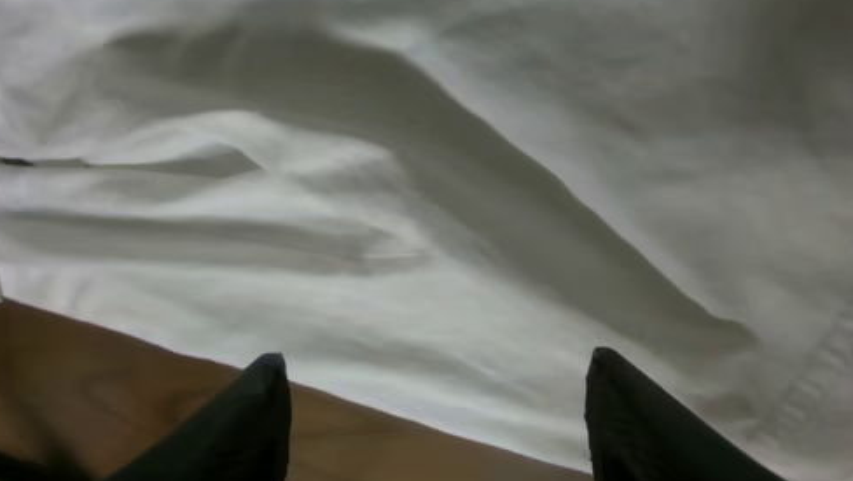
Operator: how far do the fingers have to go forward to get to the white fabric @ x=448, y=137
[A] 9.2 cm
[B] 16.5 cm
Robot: [A]
